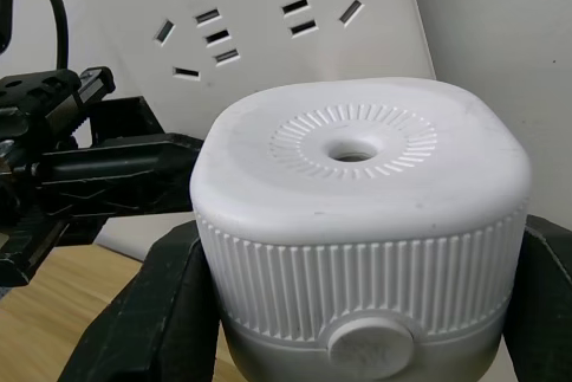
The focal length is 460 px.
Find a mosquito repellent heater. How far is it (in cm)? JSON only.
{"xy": [361, 241], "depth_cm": 6.3}
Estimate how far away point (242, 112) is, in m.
0.096
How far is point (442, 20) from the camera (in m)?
0.158
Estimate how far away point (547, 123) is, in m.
0.167
